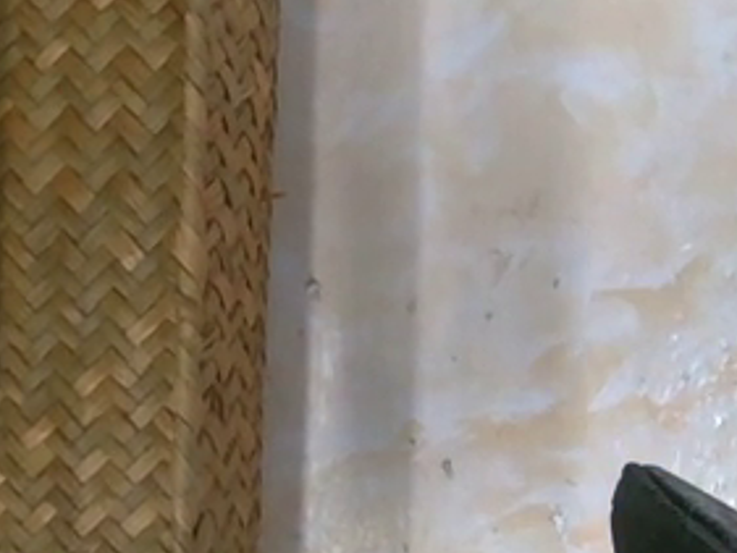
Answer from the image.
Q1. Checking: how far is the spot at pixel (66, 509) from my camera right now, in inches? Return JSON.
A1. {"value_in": 11.8}

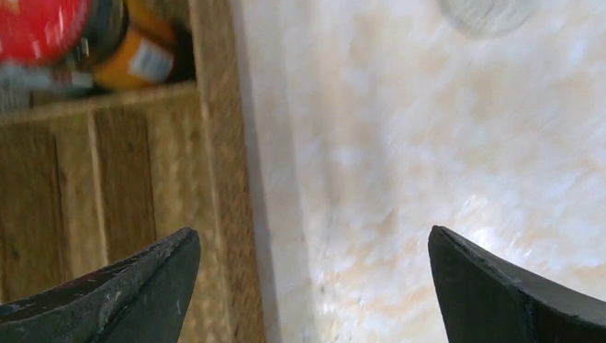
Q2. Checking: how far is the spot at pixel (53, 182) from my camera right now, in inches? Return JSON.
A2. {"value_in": 13.3}

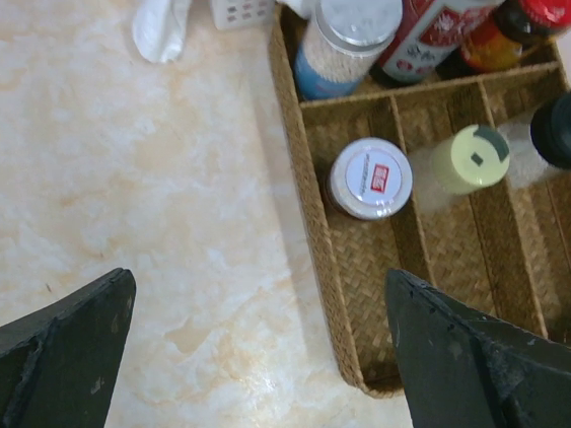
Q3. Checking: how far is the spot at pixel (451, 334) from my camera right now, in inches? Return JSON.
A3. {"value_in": 3.9}

